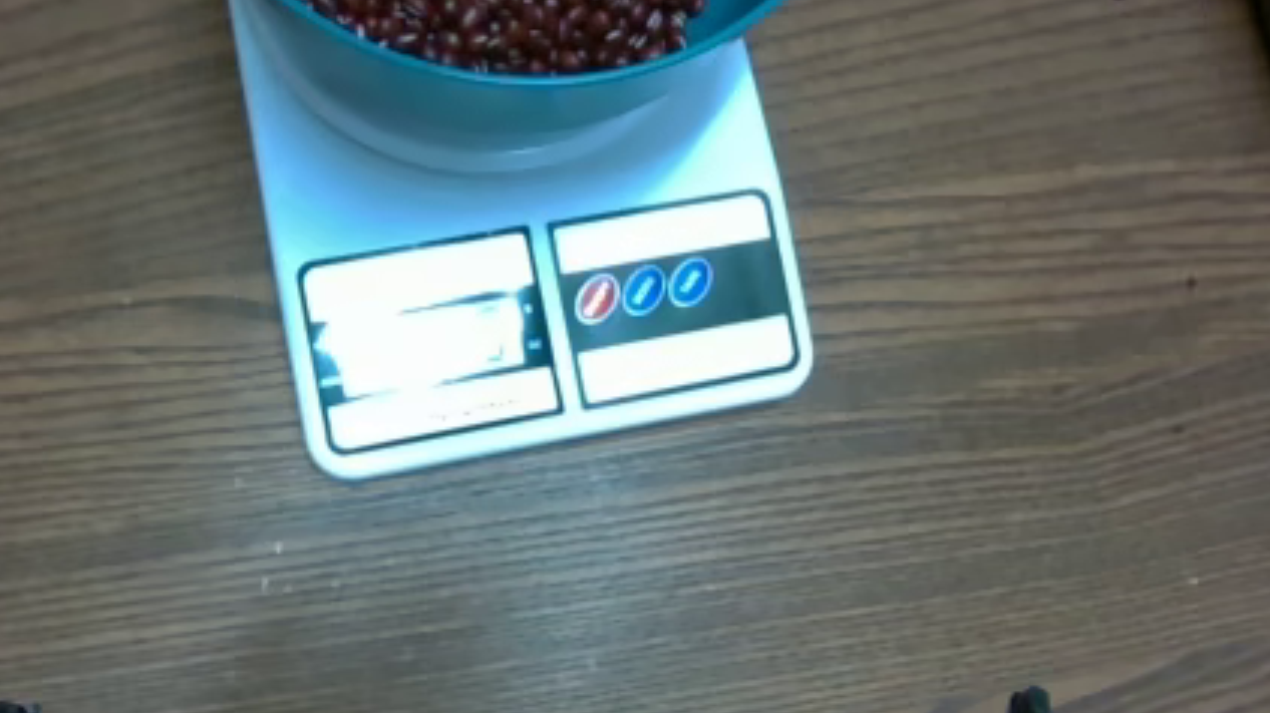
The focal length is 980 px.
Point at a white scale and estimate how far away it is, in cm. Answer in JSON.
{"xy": [540, 293], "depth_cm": 28.6}
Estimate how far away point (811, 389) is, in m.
0.309
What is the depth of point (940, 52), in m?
0.332
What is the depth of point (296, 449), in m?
0.292
